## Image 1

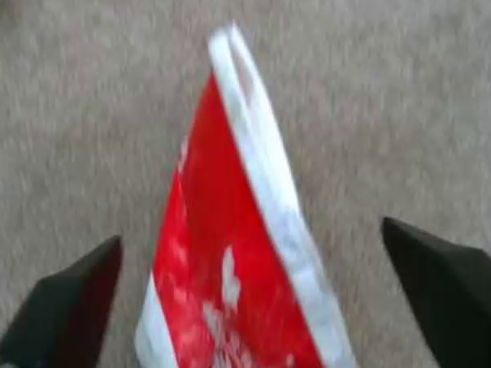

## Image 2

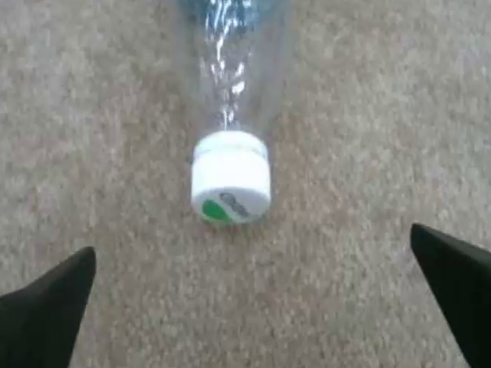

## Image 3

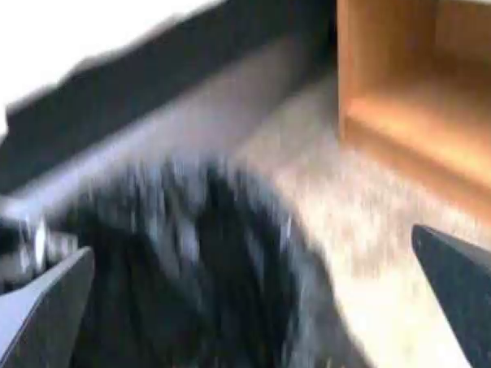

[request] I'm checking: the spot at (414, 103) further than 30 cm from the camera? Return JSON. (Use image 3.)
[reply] {"estimate": true}
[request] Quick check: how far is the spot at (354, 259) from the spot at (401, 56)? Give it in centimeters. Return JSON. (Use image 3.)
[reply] {"estimate_cm": 39.7}
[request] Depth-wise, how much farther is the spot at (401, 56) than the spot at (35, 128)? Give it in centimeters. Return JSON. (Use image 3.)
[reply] {"estimate_cm": 32.3}
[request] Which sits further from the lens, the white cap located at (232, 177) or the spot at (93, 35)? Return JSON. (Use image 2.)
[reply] {"estimate": "spot at (93, 35)"}
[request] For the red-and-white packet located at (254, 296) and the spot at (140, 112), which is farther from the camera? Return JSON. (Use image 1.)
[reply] {"estimate": "spot at (140, 112)"}
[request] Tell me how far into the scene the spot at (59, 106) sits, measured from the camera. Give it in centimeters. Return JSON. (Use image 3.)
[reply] {"estimate_cm": 57.4}
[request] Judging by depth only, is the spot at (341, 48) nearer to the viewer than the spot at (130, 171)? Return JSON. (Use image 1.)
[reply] {"estimate": false}
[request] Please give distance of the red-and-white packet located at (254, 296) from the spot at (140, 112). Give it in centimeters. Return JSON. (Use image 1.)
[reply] {"estimate_cm": 10.8}
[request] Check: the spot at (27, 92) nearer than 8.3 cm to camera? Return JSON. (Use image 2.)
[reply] {"estimate": false}
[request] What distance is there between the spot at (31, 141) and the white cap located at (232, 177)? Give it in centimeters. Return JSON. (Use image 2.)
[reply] {"estimate_cm": 9.5}
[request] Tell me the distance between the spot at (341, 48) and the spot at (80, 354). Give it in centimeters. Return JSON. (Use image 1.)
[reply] {"estimate_cm": 21.1}
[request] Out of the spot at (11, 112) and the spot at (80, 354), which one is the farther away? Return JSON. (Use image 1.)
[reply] {"estimate": "spot at (11, 112)"}
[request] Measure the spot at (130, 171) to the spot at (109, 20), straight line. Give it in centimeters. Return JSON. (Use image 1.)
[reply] {"estimate_cm": 6.7}
